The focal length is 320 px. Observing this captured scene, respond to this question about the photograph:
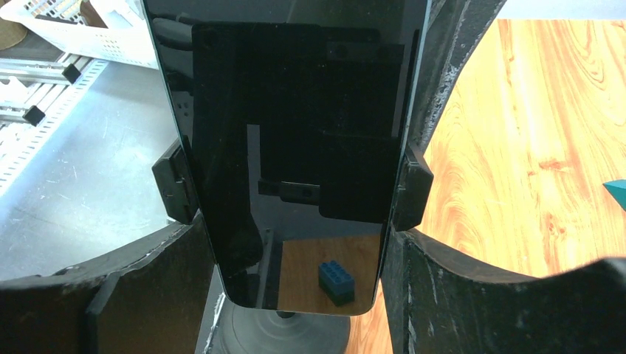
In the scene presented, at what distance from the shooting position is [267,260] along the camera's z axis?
84mm

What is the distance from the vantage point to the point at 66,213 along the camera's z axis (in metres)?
0.448

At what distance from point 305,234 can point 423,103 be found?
0.062 metres

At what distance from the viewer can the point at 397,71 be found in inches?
3.42

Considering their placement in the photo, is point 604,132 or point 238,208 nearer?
point 238,208

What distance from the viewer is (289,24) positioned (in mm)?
82

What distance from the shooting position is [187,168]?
0.357ft

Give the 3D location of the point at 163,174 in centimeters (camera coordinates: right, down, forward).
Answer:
(-4.8, 0.0, 10.3)

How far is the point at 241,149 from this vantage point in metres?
0.104

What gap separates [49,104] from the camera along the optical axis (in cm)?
58.9

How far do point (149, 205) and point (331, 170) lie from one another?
1.338ft

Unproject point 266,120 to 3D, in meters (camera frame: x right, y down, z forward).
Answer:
(-0.013, -0.017, 0.098)

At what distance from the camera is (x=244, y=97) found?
0.094 metres

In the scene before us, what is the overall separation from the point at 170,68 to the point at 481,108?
48.3 cm

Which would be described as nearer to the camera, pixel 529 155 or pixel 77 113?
pixel 529 155

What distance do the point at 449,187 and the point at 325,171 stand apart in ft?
1.130

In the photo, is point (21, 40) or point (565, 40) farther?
point (21, 40)

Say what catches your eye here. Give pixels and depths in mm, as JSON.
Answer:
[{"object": "phone", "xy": [296, 110], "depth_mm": 95}]
